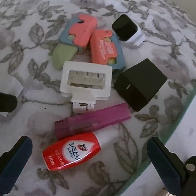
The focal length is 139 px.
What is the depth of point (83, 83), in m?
0.139
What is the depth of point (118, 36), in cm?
18.2
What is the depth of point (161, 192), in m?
0.107
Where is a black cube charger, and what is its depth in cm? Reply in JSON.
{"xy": [140, 84], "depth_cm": 13.6}
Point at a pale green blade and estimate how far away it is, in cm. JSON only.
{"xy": [64, 55], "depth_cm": 16.6}
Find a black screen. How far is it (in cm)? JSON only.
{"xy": [127, 30], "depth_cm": 17.0}
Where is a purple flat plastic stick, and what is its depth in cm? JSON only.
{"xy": [92, 120], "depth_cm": 13.7}
